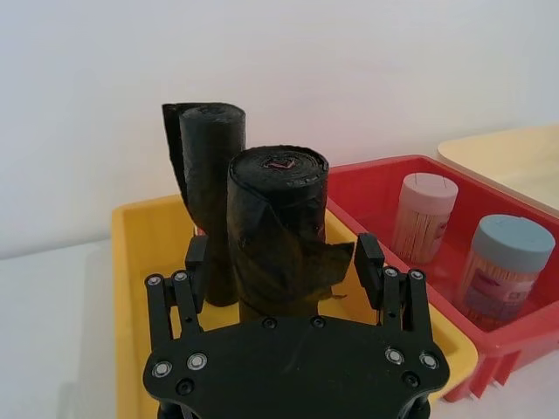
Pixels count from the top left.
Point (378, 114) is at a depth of 47.4 cm.
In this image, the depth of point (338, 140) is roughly 46.6 cm.
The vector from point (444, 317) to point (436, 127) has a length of 40.7 cm.
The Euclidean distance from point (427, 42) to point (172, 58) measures 33.2 cm.
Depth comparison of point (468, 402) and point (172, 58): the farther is point (172, 58).
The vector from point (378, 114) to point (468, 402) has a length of 35.9 cm.
